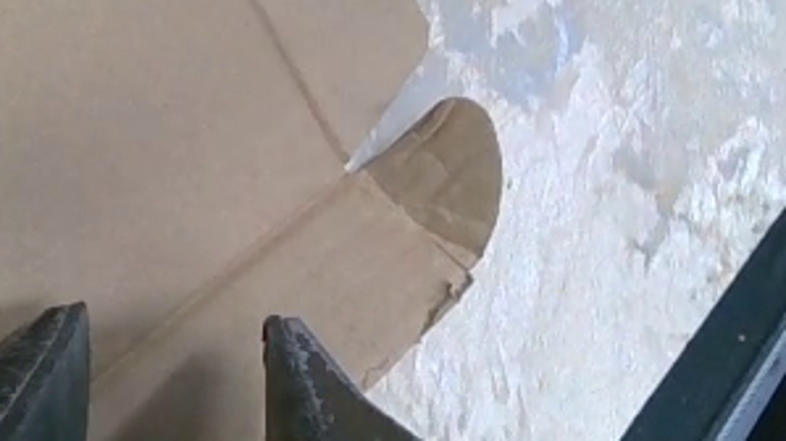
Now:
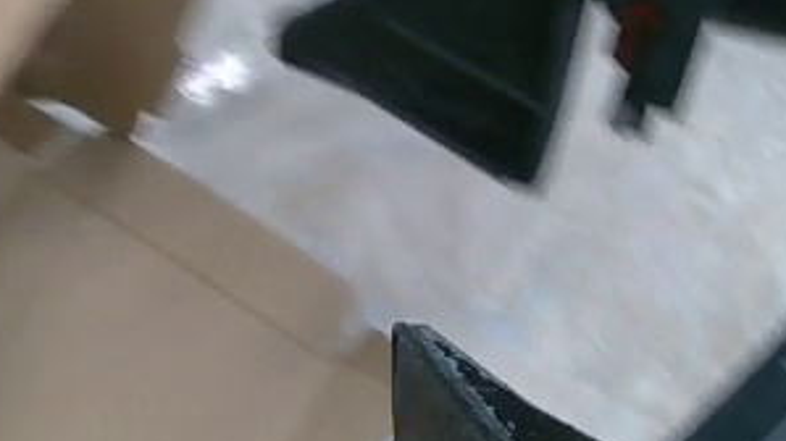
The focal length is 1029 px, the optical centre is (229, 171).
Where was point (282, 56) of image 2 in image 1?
moved
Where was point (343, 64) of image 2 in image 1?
moved
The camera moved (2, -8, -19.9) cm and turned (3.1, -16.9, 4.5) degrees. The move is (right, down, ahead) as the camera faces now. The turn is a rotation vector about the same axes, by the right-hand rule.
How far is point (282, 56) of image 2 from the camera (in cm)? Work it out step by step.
Same point in image 1: it moved, so can't triangulate
Estimated depth ≈ 27.0 cm
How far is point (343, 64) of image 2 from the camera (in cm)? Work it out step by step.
Same point in image 1: it moved, so can't triangulate
Estimated depth ≈ 26.0 cm
